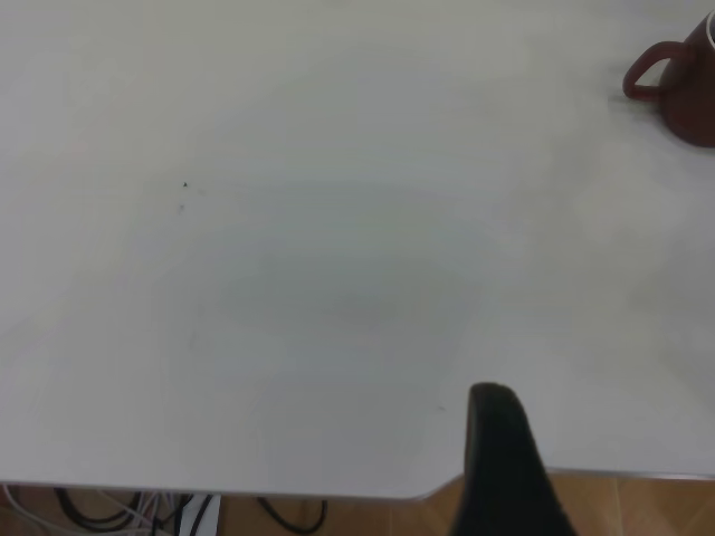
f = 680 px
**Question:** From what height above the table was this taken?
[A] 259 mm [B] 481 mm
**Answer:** B

